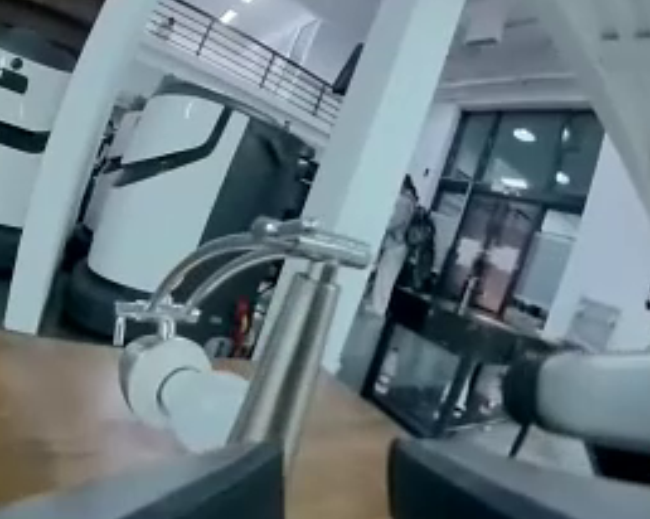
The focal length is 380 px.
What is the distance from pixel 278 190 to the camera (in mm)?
1478

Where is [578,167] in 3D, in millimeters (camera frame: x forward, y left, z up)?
(5006, -3822, 1387)

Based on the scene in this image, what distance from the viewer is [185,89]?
1258mm

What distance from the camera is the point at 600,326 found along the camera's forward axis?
419.6cm

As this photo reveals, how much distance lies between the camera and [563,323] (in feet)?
15.056

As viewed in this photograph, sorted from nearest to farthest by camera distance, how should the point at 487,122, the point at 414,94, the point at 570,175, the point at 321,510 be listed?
the point at 321,510
the point at 414,94
the point at 570,175
the point at 487,122

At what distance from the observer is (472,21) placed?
16.144 ft

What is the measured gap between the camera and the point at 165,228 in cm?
127.9

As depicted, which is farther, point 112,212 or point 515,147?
point 515,147

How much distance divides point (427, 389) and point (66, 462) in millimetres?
1682

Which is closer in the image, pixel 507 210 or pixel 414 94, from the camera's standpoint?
pixel 414 94

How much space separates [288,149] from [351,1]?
4969mm

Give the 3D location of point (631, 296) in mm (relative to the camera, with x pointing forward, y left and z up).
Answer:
(3975, -3830, -473)

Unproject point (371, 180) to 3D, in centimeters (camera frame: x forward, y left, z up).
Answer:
(116.6, -14.6, 24.9)

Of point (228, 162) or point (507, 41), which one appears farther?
point (507, 41)

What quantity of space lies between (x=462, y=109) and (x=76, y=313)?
23.603 feet

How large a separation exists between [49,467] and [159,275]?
1.133 metres

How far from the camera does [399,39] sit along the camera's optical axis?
3.652 feet

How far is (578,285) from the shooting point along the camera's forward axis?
179.08 inches

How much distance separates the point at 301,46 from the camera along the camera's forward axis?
18.712ft

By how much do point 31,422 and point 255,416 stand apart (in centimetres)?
26.4

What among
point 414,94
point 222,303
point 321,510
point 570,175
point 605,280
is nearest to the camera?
point 321,510

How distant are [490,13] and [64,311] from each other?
6005mm
